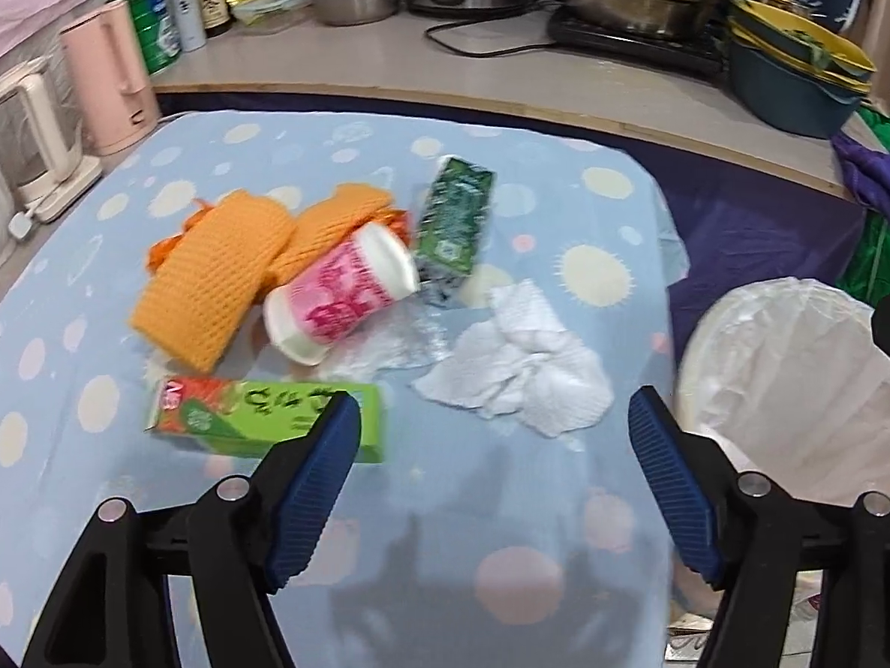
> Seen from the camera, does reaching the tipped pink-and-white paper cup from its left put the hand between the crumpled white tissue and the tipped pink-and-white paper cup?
no
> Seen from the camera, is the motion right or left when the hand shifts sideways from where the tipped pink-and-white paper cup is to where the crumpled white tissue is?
right
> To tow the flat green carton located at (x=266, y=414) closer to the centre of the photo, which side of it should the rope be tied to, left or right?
right
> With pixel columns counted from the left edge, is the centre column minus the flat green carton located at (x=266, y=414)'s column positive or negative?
positive
